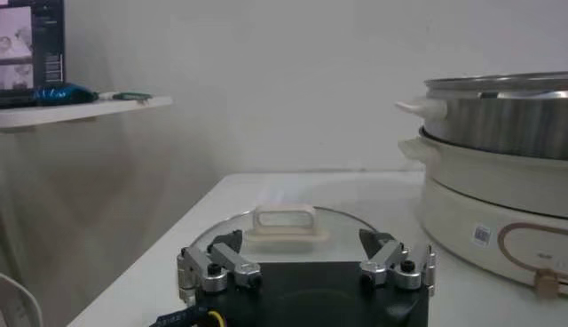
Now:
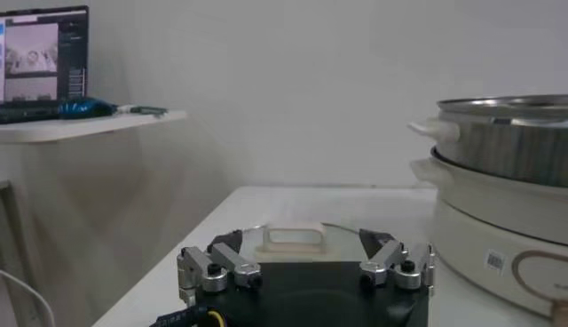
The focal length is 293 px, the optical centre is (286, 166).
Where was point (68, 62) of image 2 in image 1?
[44, 48]
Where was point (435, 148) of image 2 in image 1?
[423, 127]
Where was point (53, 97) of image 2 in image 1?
[30, 85]
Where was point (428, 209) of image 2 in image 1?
[416, 190]
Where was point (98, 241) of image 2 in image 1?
[86, 234]
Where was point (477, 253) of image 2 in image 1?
[464, 229]
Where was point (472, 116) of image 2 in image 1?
[459, 92]
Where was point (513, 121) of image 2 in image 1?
[499, 94]
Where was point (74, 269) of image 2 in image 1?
[61, 264]
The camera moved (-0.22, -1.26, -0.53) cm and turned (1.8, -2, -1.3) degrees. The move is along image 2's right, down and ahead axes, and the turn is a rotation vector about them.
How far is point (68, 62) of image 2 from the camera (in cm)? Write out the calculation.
Match in image 1: (44, 48)
Lens distortion: small
With the camera's turn undone = (44, 48) rotated by (-1.8, 2, 1.3) degrees = (66, 56)
Disparity in y = 56 - 62 = -6 px, too small to triangulate
Depth by eye: about 69.2 cm
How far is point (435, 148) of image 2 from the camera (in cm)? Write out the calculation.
Match in image 1: (423, 127)
Lens distortion: small
With the camera's turn undone = (423, 127) rotated by (-1.8, 2, 1.3) degrees = (436, 139)
Disparity in y = 139 - 148 = -9 px, too small to triangulate
Depth by eye: about 42.6 cm
